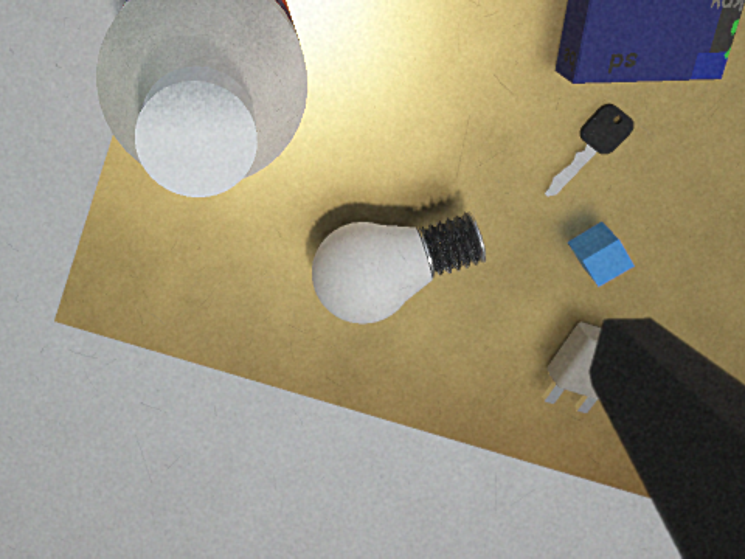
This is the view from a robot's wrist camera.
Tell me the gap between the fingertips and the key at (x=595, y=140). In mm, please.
~294 mm

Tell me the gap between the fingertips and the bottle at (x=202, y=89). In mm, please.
~93 mm

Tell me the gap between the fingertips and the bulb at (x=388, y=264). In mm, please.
~232 mm

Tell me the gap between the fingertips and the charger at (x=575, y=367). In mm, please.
~335 mm

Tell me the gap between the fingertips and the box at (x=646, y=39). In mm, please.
~273 mm

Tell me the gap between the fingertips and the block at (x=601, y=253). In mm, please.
~301 mm

